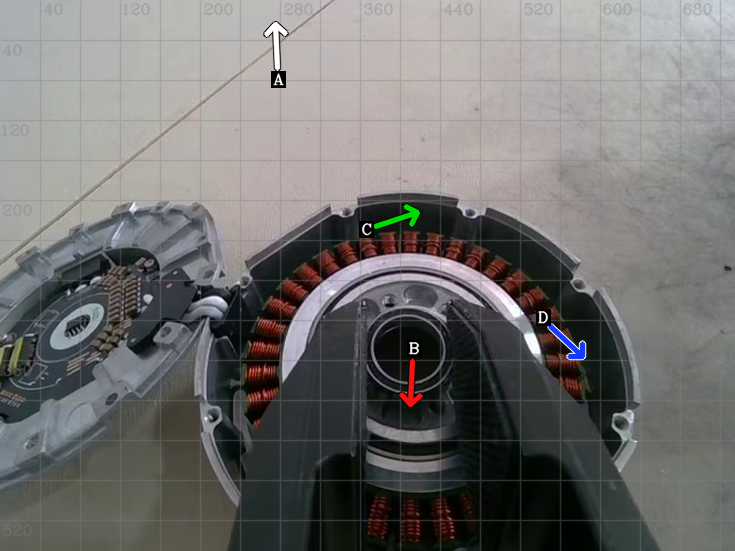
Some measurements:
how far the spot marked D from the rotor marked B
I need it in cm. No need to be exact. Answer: around 4 centimetres
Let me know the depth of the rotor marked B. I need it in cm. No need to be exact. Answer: around 10 centimetres
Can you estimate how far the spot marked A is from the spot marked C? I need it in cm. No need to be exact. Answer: around 18 centimetres
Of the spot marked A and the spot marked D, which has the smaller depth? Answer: the spot marked D
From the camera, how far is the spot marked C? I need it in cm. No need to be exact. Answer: around 12 centimetres
